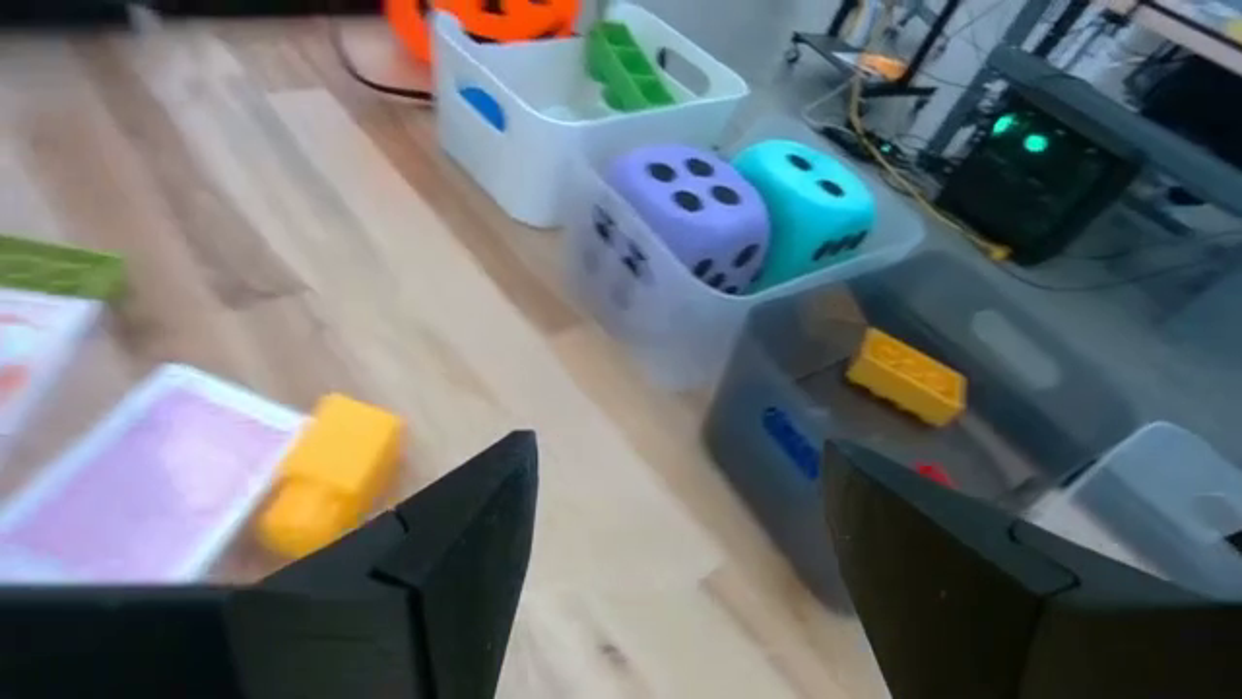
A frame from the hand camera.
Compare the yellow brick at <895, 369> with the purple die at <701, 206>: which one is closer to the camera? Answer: The purple die.
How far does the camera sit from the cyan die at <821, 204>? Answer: Around 14.2 inches.
